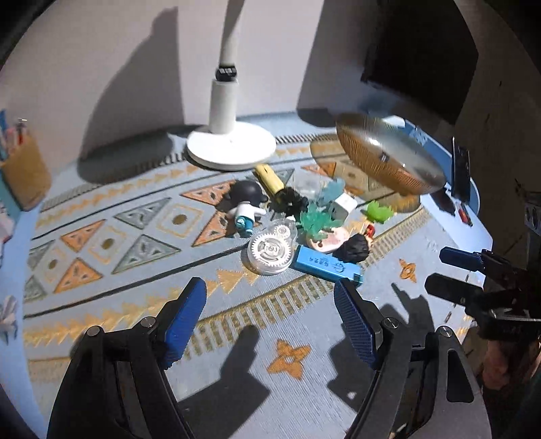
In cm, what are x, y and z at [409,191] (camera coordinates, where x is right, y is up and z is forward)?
(24.5, 5.8, 29.6)

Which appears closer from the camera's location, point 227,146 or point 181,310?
point 181,310

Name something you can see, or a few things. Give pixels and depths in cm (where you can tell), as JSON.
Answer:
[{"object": "bowl", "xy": [389, 158]}, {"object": "table", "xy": [101, 209], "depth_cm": 22.2}]

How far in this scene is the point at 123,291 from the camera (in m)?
0.166

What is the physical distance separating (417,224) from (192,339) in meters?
0.377

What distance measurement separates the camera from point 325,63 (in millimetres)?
376

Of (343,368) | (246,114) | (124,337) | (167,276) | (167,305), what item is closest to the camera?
(124,337)

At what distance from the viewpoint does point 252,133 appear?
1.179 feet

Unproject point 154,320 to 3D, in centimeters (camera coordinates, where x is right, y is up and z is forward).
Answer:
(-4.8, -4.0, 7.2)

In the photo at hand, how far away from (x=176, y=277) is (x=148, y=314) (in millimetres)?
49

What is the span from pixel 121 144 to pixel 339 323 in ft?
1.506

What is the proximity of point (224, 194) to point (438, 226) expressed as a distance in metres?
0.401

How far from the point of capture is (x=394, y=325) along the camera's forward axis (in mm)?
67

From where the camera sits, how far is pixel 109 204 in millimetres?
230

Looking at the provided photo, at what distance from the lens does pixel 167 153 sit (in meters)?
0.317

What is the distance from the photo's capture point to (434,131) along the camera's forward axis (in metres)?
0.892

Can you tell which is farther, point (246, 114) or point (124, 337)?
point (246, 114)

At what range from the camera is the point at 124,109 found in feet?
0.886
